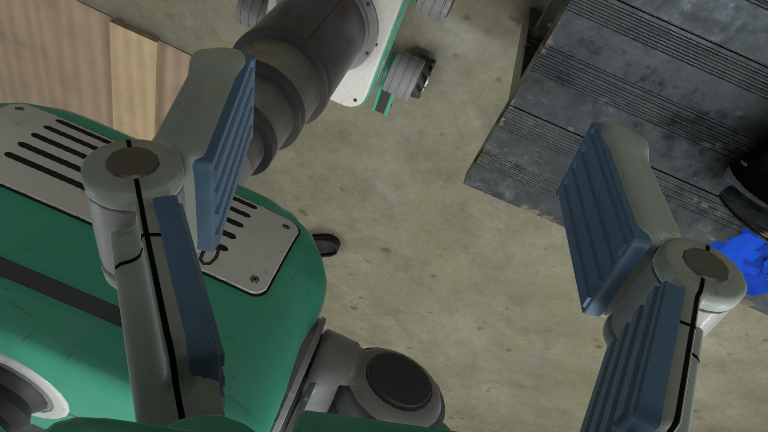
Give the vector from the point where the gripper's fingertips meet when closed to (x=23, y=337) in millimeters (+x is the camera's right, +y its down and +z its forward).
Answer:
(-257, 100, 251)

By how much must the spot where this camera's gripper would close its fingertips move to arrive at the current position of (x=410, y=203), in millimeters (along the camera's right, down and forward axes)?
(79, -25, 1656)

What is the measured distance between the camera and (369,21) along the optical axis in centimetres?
97.3

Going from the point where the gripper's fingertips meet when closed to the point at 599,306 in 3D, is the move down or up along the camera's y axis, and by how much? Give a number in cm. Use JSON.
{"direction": "down", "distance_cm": 3.4}

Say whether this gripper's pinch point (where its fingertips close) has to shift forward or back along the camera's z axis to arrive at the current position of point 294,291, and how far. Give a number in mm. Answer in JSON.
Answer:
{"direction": "forward", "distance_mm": 354}

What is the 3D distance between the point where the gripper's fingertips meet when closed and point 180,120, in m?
0.052

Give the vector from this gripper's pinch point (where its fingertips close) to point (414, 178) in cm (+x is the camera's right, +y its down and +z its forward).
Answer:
(8.8, -10.2, 158.3)

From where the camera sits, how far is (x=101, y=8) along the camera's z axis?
1.589m

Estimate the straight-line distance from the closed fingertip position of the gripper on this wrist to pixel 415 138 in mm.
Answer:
1500

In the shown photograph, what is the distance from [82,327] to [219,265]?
111 mm

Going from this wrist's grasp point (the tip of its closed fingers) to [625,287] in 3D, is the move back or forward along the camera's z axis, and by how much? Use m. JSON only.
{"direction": "back", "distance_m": 0.020}

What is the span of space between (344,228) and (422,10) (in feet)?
3.437

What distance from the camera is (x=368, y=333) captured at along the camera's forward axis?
2334mm

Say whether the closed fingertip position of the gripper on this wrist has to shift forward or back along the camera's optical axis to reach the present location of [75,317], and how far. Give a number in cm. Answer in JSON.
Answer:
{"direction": "forward", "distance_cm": 27.1}

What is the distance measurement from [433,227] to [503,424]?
124.1cm

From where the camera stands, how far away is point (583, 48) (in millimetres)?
715

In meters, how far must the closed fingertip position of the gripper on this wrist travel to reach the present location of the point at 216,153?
0.049

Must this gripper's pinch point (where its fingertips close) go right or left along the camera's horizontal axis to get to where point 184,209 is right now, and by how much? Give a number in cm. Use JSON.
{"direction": "left", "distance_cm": 4.1}

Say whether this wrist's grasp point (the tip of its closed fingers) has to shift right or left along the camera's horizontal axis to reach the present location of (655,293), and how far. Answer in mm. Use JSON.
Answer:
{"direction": "right", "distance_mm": 37}

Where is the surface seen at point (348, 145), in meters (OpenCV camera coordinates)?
(-0.110, -0.219, 1.689)
